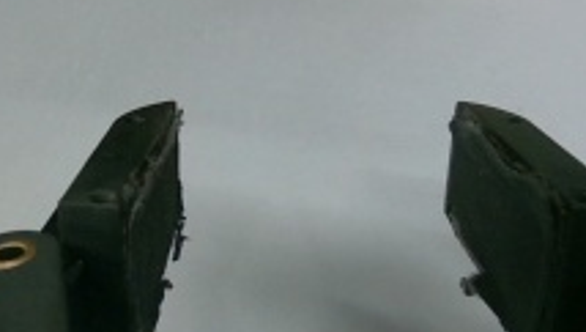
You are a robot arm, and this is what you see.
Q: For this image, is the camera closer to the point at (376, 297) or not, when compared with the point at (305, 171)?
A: yes
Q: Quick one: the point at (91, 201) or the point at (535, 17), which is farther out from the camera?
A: point at (535, 17)
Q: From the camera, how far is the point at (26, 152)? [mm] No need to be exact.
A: 174
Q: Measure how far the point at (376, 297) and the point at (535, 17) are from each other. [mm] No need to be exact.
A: 102
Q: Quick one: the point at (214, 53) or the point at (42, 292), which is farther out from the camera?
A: point at (214, 53)
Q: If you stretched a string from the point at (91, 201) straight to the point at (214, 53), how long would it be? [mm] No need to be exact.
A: 126
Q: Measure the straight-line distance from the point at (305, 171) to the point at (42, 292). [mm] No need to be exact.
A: 99
